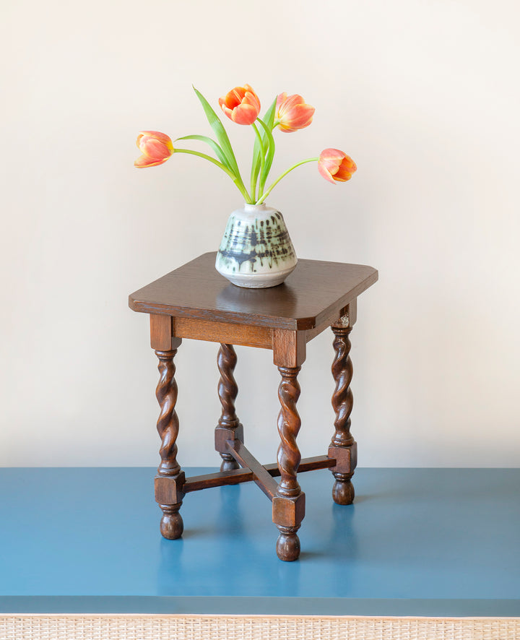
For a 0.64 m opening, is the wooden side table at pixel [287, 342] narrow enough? yes
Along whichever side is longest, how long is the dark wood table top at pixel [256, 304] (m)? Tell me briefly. 0.37 m or so.
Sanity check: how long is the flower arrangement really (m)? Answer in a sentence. My estimate is 0.32 m.
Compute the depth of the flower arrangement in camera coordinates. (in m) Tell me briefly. Around 1.75 m.
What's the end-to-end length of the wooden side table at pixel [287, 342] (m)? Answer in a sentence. That's around 0.40 m.
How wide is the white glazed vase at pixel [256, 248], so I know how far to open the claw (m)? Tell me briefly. Probably around 0.13 m.
